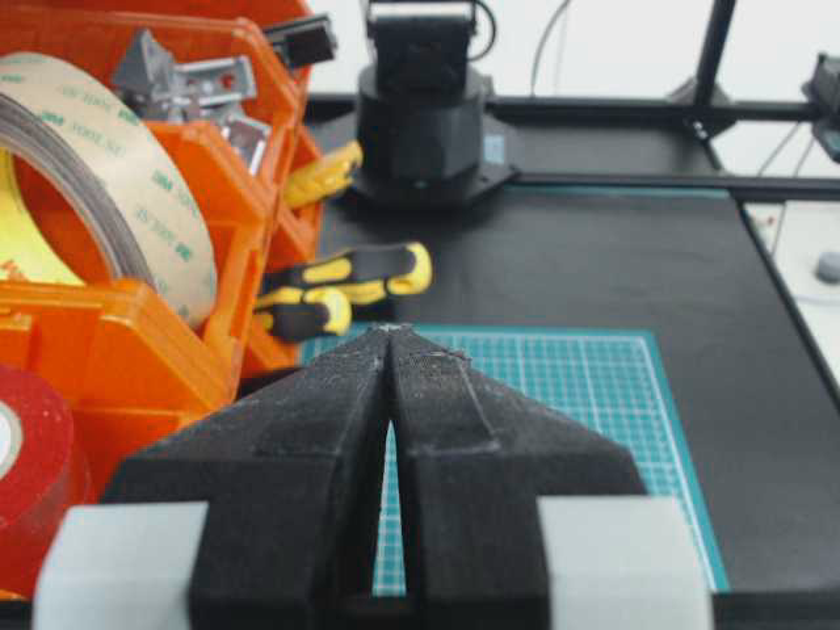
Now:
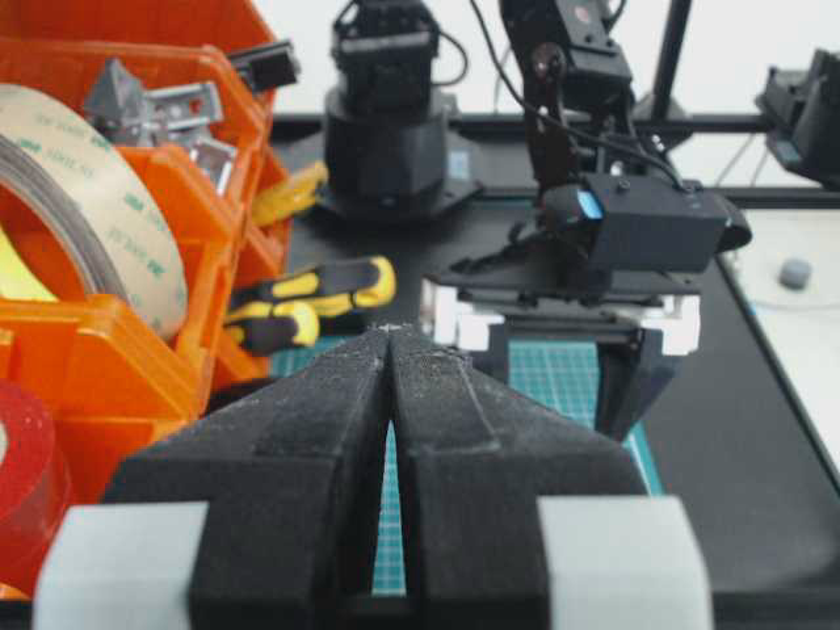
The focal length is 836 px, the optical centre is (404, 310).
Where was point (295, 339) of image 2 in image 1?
[327, 327]
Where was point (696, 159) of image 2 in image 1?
[739, 147]
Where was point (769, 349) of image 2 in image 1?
[815, 347]
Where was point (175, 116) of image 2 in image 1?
[207, 91]
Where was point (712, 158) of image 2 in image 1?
[755, 147]
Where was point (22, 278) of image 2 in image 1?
[45, 260]
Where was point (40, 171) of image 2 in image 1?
[63, 146]
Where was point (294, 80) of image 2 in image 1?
[331, 57]
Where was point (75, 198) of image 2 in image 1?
[100, 176]
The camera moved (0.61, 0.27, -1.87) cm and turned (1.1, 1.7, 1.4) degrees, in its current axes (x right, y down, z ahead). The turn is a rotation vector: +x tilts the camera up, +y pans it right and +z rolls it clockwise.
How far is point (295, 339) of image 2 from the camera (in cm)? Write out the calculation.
Match in image 1: (327, 327)
Lens distortion: small
Without the rotation = (327, 327) rotated by (-1.1, -1.7, -1.4) degrees = (302, 345)
Shift in x = 302 - 295 = 7 px, too small to triangulate
Estimated depth ~ 43.5 cm
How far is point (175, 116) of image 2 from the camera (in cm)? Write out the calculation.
Match in image 1: (207, 91)
Lens distortion: small
Without the rotation = (207, 91) rotated by (-1.1, -1.7, -1.4) degrees = (177, 112)
Shift in y = 112 - 116 = -4 px, too small to triangulate
Estimated depth ~ 40.5 cm
